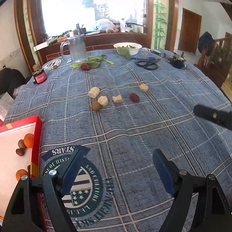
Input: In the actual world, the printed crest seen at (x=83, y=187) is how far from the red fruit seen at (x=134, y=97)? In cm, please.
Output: 22.9
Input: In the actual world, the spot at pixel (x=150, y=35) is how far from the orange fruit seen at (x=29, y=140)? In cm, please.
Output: 113.2
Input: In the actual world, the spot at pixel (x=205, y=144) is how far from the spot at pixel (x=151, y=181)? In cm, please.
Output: 15.0
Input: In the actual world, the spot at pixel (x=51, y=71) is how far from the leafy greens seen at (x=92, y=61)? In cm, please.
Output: 23.2
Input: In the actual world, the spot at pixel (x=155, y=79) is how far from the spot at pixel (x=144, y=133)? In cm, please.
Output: 22.6
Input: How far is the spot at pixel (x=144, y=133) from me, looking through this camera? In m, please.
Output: 0.214
